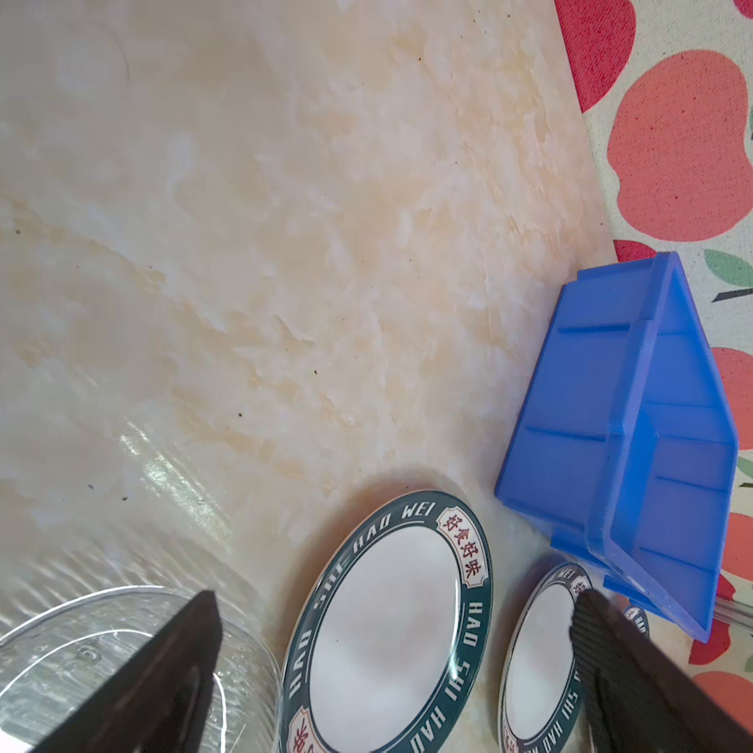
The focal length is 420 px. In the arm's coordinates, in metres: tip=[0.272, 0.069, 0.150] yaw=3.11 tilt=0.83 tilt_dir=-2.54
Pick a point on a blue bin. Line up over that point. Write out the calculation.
Blue bin: at (623, 450)
Going straight down, the gripper lands at: (198, 481)
Gap right in the picture ≈ 0.250 m
Gap up in the picture ≈ -0.006 m (measured in the arm's xy plane; from this camera angle, the point appears above the landing spot)
Picture right, in the arm's axes = (cos(yaw), sin(yaw)) = (cos(3.11), sin(3.11)) = (-1.000, 0.032)
Picture up, in the arm's axes = (-sin(yaw), cos(yaw)) = (-0.032, -1.000)
Move = gap right * picture right + gap up * picture up = 0.250 * (-1.000, 0.032) + (-0.006) * (-0.032, -1.000) = (-0.250, 0.014) m
New position = tip + move = (0.272, 0.069) + (-0.250, 0.014) = (0.022, 0.083) m
Length of the move = sqrt((-0.250)^2 + 0.014^2) = 0.250 m
Lined up before the move (within 0.02 m)? 0.250 >= 0.02, so no
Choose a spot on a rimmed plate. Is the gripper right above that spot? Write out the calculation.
Rimmed plate: at (389, 639)
Going straight down, the gripper lands at: (198, 481)
Gap right in the picture ≈ 0.117 m
Gap up in the picture ≈ -0.118 m
Picture right, in the arm's axes = (cos(yaw), sin(yaw)) = (cos(3.11), sin(3.11)) = (-1.000, 0.032)
Picture up, in the arm's axes = (-sin(yaw), cos(yaw)) = (-0.032, -1.000)
Move = gap right * picture right + gap up * picture up = 0.117 * (-1.000, 0.032) + (-0.118) * (-0.032, -1.000) = (-0.113, 0.122) m
New position = tip + move = (0.272, 0.069) + (-0.113, 0.122) = (0.159, 0.191) m
Length of the move = sqrt((-0.113)^2 + 0.122^2) = 0.166 m
Lined up (within 0.02 m)? 0.166 >= 0.02, so no
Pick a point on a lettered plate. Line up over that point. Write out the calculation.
Lettered plate: at (539, 683)
Going straight down, the gripper lands at: (198, 481)
Gap right in the picture ≈ 0.323 m
Gap up in the picture ≈ -0.251 m
Picture right, in the arm's axes = (cos(yaw), sin(yaw)) = (cos(3.11), sin(3.11)) = (-1.000, 0.032)
Picture up, in the arm's axes = (-sin(yaw), cos(yaw)) = (-0.032, -1.000)
Move = gap right * picture right + gap up * picture up = 0.323 * (-1.000, 0.032) + (-0.251) * (-0.032, -1.000) = (-0.315, 0.261) m
New position = tip + move = (0.272, 0.069) + (-0.315, 0.261) = (-0.043, 0.330) m
Length of the move = sqrt((-0.315)^2 + 0.261^2) = 0.409 m
Lined up before the move (within 0.02 m)? 0.409 >= 0.02, so no
